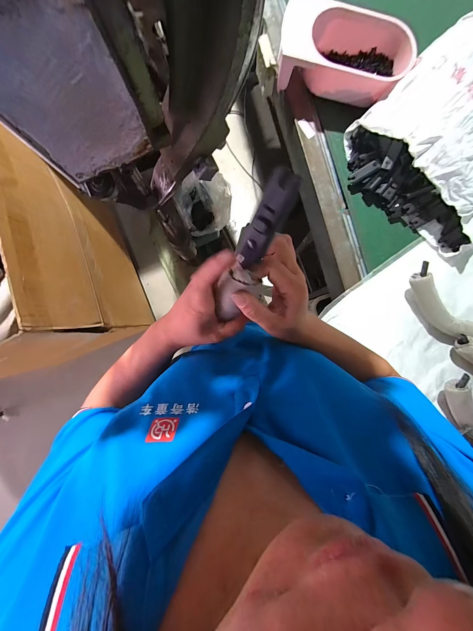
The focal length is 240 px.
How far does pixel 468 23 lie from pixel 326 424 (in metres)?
0.93

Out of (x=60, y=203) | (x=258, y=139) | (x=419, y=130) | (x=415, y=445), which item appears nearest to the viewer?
(x=415, y=445)

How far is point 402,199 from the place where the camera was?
0.59 metres

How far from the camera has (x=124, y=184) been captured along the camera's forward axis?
0.30m

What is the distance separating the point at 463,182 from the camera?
1.649 ft

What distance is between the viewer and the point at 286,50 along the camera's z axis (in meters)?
0.51

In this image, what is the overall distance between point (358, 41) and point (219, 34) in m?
0.70

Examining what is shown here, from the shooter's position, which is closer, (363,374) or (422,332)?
(363,374)

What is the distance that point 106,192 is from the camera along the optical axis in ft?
0.86

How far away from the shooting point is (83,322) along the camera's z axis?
76.1 cm

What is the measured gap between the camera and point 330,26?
0.58 m

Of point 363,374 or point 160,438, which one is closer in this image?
point 160,438

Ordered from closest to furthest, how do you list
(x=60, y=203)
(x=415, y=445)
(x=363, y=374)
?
(x=415, y=445) → (x=363, y=374) → (x=60, y=203)

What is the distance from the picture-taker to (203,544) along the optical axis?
5.77 inches

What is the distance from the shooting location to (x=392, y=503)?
0.15m

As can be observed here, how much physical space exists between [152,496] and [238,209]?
1.68 m

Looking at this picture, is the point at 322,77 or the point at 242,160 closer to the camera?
the point at 322,77

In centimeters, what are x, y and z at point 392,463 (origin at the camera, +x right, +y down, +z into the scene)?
(11.8, 11.2, 17.5)

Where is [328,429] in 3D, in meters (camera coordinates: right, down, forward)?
(0.080, 0.099, 0.201)

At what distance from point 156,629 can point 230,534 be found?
5.2 cm

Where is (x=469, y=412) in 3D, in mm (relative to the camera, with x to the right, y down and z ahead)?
(549, 229, 543)

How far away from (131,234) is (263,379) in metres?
1.51

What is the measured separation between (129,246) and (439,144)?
146.2 centimetres
